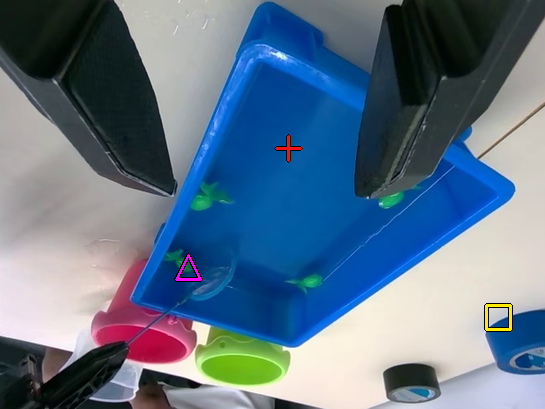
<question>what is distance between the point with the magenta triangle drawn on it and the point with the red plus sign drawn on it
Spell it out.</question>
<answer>nineteen centimetres</answer>
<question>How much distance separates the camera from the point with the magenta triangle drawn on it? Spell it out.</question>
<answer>thirty-eight centimetres</answer>
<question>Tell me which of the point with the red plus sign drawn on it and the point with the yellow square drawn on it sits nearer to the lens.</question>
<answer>the point with the red plus sign drawn on it</answer>
